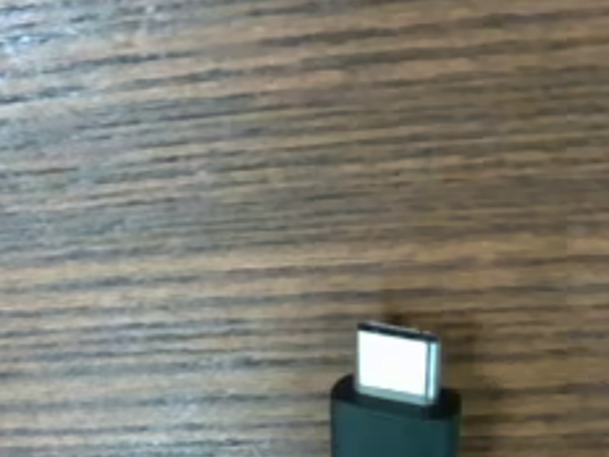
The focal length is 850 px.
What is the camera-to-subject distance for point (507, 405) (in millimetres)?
81

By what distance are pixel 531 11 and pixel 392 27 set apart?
12mm

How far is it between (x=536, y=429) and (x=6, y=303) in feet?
0.180

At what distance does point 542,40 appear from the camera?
7.0 centimetres

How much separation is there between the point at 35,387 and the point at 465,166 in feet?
0.166

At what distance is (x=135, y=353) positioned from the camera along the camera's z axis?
3.46 inches

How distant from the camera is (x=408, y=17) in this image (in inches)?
2.85

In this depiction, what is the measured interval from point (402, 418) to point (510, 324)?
0.044ft

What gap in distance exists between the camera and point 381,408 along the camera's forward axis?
7.9 cm

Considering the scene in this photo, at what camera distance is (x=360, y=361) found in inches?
3.17

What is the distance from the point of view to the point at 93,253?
85mm

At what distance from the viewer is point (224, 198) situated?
0.265 feet

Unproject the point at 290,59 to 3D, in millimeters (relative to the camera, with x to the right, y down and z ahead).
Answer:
(-1, -14, 76)

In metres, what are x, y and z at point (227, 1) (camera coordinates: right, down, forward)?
(-0.006, -0.019, 0.075)

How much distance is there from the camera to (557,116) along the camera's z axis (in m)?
0.072

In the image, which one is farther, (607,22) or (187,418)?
(187,418)

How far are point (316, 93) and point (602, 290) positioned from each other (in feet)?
0.102

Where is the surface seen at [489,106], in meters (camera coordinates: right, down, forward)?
(0.016, -0.010, 0.073)
